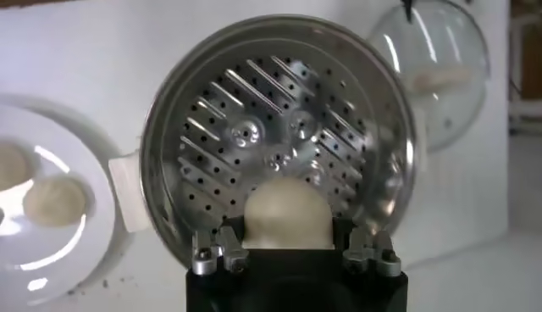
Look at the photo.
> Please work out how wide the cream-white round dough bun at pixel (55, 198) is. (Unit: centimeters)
9.5 cm
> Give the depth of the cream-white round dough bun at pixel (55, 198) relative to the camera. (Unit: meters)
0.438 m
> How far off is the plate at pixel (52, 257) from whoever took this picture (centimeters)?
45.0 cm
